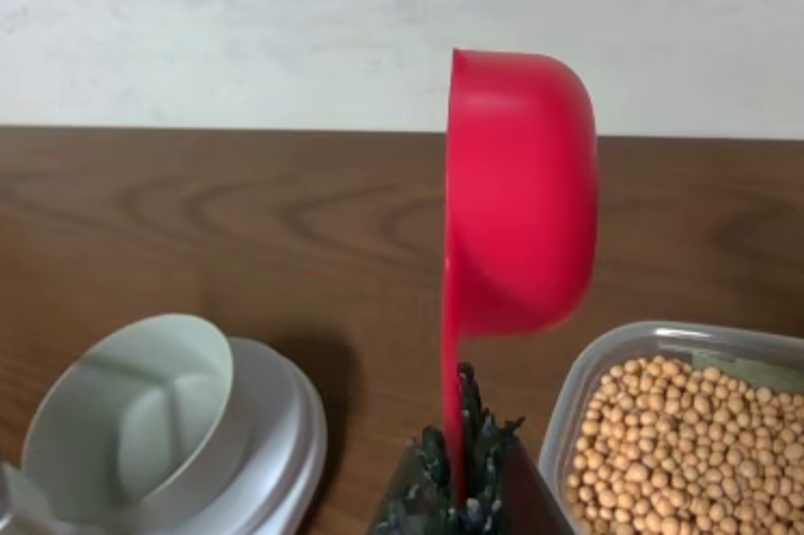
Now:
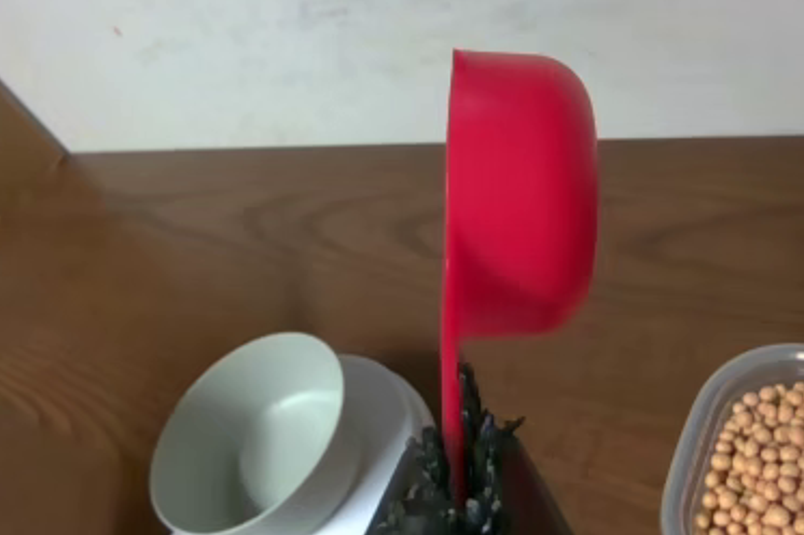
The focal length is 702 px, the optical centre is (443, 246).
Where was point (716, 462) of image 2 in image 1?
[586, 428]
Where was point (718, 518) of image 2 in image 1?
[587, 478]
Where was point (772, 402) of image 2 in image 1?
[635, 373]
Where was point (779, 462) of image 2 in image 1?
[640, 426]
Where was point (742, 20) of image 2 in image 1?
[615, 28]
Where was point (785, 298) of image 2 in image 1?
[647, 283]
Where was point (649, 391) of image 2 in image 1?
[526, 369]
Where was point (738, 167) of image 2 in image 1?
[608, 163]
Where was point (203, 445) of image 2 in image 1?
[80, 431]
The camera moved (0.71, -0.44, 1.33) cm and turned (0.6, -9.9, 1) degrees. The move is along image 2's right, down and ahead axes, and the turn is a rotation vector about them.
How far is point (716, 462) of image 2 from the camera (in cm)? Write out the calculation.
Same point in image 1: (586, 428)
Lens distortion: small
Corrected for the turn = (586, 428) rotated by (-0.6, 9.9, -1) degrees = (722, 442)
Parallax in y = 442 - 462 = -20 px
Pixels from centre = 442 - 246 = 196 px
Depth = (focal length * move down - pixels from centre * move ahead) / parallax = (702 * (-0.44) - 196 * 1.33) / (-20) = (-308.88 - 260.68) / (-20) = -569.56 / (-20) = 28.5 cm
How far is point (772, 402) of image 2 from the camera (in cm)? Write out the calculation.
Same point in image 1: (635, 373)
Lens distortion: small
Corrected for the turn = (635, 373) rotated by (-0.6, 9.9, -1) degrees = (776, 385)
Parallax in y = 385 - 402 = -17 px
Pixels from centre = 385 - 246 = 139 px
Depth = (focal length * move down - pixels from centre * move ahead) / parallax = (702 * (-0.44) - 139 * 1.33) / (-17) = (-308.88 - 184.87) / (-17) = -493.75 / (-17) = 29.0 cm
